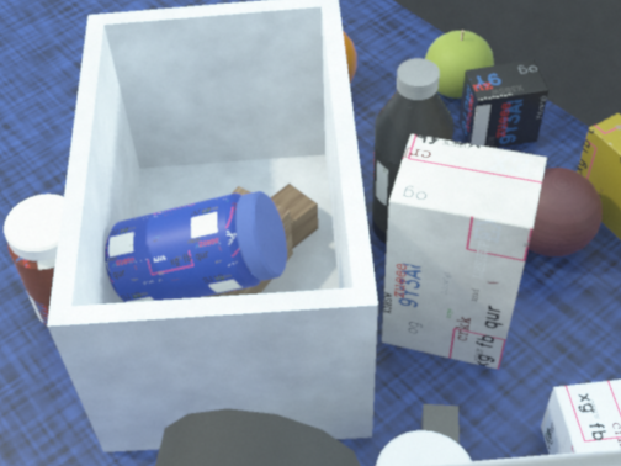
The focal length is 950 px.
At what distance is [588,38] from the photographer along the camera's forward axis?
3.946ft

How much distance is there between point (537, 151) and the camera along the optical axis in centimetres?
87.6

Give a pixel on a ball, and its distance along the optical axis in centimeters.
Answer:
(564,213), 74.7 centimeters

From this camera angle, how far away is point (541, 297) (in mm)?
774

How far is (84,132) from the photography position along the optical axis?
2.195 ft

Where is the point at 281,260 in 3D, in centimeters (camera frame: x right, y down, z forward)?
(-2.1, 2.0, 68.0)

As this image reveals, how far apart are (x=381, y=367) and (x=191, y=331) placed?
208 mm

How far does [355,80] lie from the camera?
944mm

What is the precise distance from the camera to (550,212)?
749mm

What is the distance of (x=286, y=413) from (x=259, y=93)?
29.0 cm

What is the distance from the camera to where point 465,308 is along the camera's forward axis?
2.248 ft

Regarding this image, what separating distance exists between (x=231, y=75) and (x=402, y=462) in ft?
1.21

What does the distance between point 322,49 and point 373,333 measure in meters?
0.29

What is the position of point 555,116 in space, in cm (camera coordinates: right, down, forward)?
(22.7, -10.8, 90.3)

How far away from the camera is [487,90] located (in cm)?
83.5
